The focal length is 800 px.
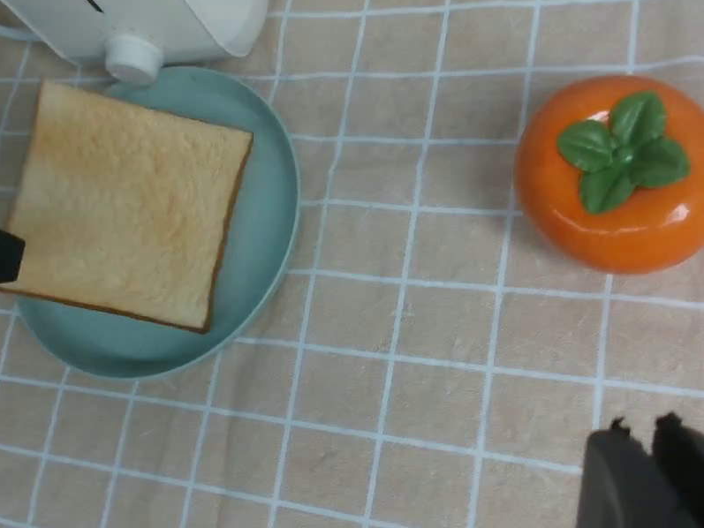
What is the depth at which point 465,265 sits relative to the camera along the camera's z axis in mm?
409

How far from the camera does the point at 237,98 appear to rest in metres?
0.47

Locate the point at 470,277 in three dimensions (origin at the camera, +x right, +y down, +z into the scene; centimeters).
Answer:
(6.0, 0.7, 40.6)

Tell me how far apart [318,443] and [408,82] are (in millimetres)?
207

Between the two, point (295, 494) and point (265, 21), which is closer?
point (295, 494)

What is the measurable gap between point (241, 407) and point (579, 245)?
0.20 m

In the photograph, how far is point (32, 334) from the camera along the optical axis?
491mm

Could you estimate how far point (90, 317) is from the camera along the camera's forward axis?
0.47 meters

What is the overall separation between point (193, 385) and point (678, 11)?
0.32m

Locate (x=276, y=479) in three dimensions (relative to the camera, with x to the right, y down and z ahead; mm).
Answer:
(-39, 111, 406)

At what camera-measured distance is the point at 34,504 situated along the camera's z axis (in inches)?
17.72

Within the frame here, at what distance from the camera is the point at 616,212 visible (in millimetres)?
336

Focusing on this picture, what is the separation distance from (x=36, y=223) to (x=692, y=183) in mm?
315

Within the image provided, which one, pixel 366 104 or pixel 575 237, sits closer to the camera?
pixel 575 237

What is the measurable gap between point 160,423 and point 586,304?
0.771ft

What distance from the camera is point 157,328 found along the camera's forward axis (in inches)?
17.63

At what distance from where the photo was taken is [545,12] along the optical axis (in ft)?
1.45

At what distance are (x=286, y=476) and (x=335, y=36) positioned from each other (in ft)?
0.85

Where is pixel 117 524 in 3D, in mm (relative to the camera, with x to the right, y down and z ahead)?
(-127, 142, 428)

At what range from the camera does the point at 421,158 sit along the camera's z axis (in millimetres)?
438
